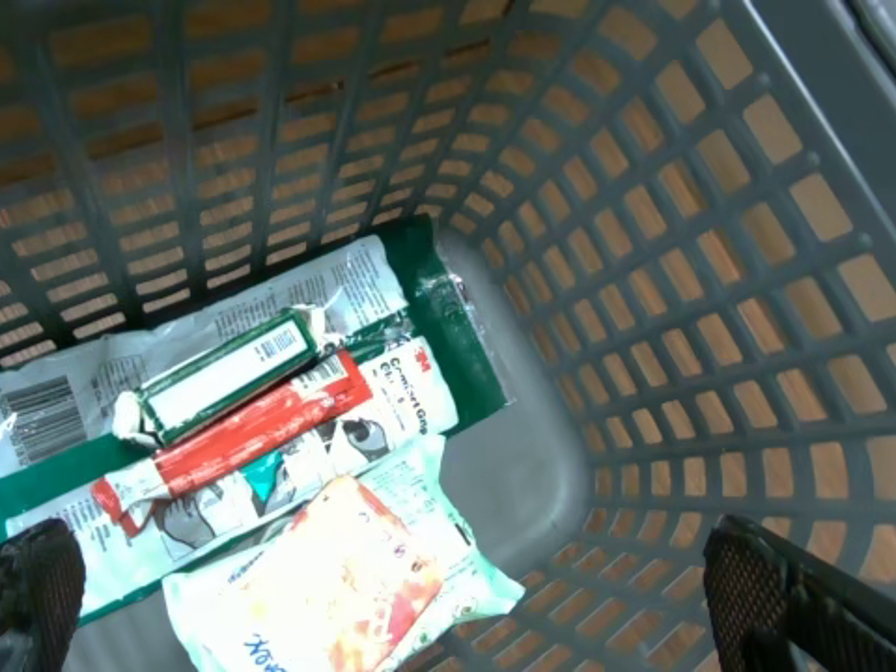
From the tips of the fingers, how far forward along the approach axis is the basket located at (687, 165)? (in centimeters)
19.2 centimeters
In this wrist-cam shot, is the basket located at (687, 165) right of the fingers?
yes
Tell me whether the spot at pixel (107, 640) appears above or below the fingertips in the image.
below
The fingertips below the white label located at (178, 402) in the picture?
yes
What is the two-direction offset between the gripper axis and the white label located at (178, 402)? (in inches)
left by 4.3 inches; down by 3.5 inches
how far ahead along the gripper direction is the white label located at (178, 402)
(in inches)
7.3 inches
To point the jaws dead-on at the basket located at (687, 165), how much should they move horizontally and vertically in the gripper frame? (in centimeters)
right by 12.4 centimeters; up by 2.5 centimeters
